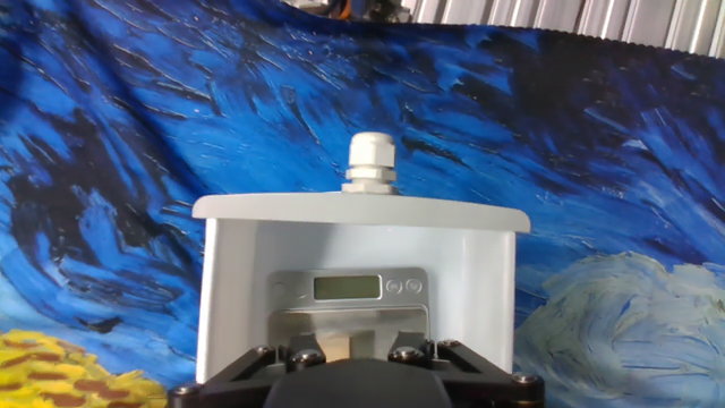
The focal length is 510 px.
I'd like the distance from the camera to the drawer at <227, 282>. (Unit: cm) Use a full sentence. -> The camera depth at the drawer at <227, 282> is 27.5 centimeters.
Give me the range from the camera to the small display at <352, 287>. (Unit: cm) Use a full sentence. -> Looking through the camera, the small display at <352, 287> is about 32.4 centimeters away.
What distance is there between the drawer at <227, 282> and the small display at <352, 287>? (Unit: cm) Use a full sentence. -> The segment joining the drawer at <227, 282> and the small display at <352, 287> has a length of 8.3 centimeters.
Measure the straight-line distance from the spot at <485, 149> to the spot at <175, 358>. (Unit: cm) Use a full sentence. -> As the crow flies, the spot at <485, 149> to the spot at <175, 358> is 32.0 centimeters.
